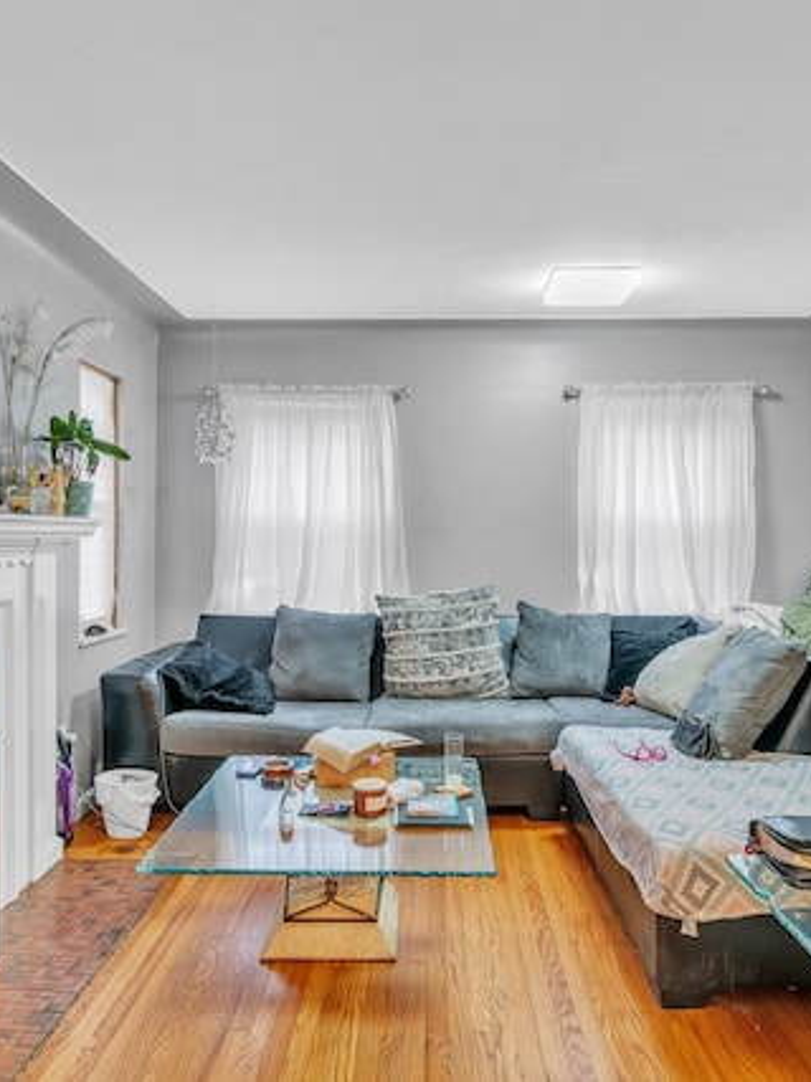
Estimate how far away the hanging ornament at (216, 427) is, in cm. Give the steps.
Opposite edges: (213, 388), (212, 466)
Real size ≈ 40.1 cm
Apparent size = sqrt((213 - 212)^2 + (466 - 388)^2) = 78 px
Focal length ≈ 860 px
Depth = focal length * real size / apparent size = 860 * 40.1 / 78 = 442.1 cm
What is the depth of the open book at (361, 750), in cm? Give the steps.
Opposite edges: (306, 741), (419, 745)
Real size ≈ 38.2 cm
Apparent size = sqrt((419 - 306)^2 + (745 - 741)^2) = 113 px
Depth = focal length * real size / apparent size = 860 * 38.2 / 113 = 290.7 cm
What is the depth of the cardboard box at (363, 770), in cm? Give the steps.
Opposite edges: (313, 775), (395, 767)
Real size ≈ 27.8 cm
Apparent size = sqrt((395 - 313)^2 + (775 - 767)^2) = 82 px
Depth = focal length * real size / apparent size = 860 * 27.8 / 82 = 291.6 cm
